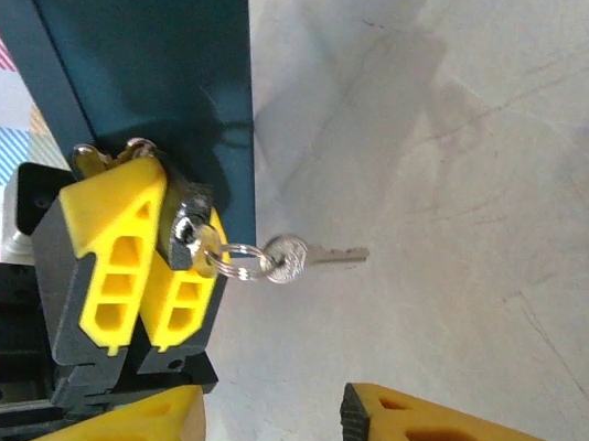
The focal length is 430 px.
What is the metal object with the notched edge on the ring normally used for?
It is a key, normally used for opening and closing a lock.

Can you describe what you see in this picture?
Keys on a metal ring hang from a dark lock next to yellow and black gripper-like parts, with a dark blue-green panel and a scuffed grey surface around them.

What lateral correction lines the TCP up with the padlock at (186, 214)? Use centimetres.
left by 2.7

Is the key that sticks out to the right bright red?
No, it's silver.

How far in the gripper's pointing direction does the padlock at (186, 214) lie beyond the fingertips? Use centimetres.
5.9

camera image wise should i go up or down to be aiming at the point at (140, 56)
up

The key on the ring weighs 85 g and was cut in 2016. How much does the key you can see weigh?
The key weighs 85 g.

